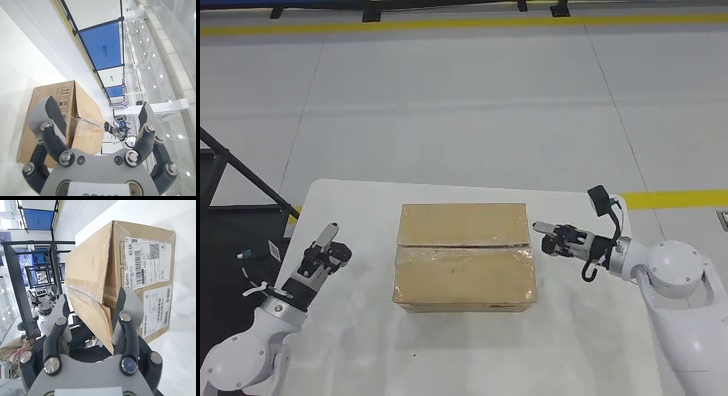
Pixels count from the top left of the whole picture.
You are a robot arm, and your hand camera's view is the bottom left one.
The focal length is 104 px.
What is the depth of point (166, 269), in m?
0.213
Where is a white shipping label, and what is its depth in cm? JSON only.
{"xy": [147, 262], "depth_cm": 18.5}
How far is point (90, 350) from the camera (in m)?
0.947
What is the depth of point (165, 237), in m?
0.195
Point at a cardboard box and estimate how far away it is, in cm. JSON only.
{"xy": [89, 262], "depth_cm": 20.7}
